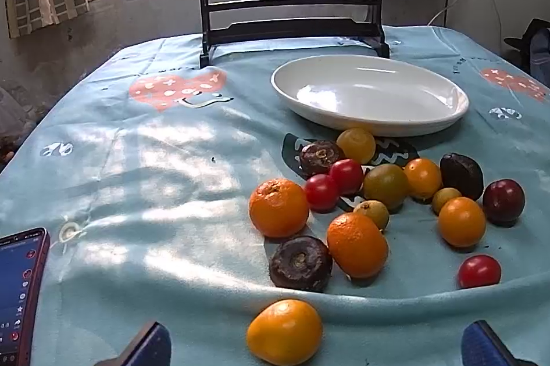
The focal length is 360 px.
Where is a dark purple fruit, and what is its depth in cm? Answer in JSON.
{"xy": [300, 265], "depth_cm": 23.2}
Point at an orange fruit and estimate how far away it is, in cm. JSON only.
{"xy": [359, 247], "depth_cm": 22.5}
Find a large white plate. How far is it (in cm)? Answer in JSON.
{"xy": [388, 97], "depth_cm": 46.7}
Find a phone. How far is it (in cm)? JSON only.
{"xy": [25, 254], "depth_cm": 24.1}
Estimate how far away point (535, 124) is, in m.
0.412
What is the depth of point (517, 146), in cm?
38.8
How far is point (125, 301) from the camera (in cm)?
22.0
